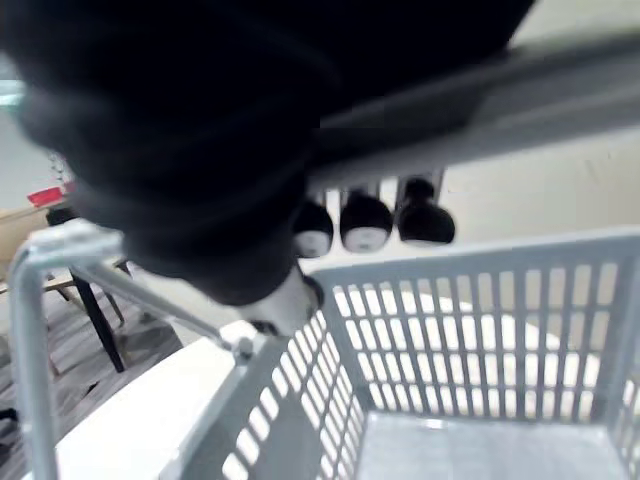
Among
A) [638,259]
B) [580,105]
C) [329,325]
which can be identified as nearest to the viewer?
[580,105]

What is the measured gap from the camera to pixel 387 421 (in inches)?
11.78

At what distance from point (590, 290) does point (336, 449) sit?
0.238 meters

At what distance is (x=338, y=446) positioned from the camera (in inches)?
10.88

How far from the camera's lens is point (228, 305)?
81mm

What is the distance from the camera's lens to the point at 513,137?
6.2cm

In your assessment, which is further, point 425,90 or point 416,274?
point 416,274

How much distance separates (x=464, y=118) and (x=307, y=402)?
25.5 cm

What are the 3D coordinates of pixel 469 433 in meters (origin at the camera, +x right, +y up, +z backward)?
(0.139, -0.160, -0.265)

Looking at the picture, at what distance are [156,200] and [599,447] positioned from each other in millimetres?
375

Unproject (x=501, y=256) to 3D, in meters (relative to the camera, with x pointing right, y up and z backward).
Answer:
(0.139, -0.003, -0.222)

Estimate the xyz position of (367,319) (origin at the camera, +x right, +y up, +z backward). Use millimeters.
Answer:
(53, -65, -290)

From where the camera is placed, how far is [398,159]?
71mm

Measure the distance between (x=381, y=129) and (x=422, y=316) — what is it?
6.49 inches

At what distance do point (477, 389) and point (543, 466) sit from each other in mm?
74

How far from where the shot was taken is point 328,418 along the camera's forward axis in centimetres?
28.6

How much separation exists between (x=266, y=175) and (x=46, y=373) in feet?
0.437

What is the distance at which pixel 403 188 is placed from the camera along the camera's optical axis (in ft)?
0.387

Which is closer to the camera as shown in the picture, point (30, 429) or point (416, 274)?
point (30, 429)

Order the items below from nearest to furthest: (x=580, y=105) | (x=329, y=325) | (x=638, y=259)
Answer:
(x=580, y=105) < (x=638, y=259) < (x=329, y=325)

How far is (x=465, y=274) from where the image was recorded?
23.9cm

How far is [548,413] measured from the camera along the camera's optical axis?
0.853ft

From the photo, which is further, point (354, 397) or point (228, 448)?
point (354, 397)
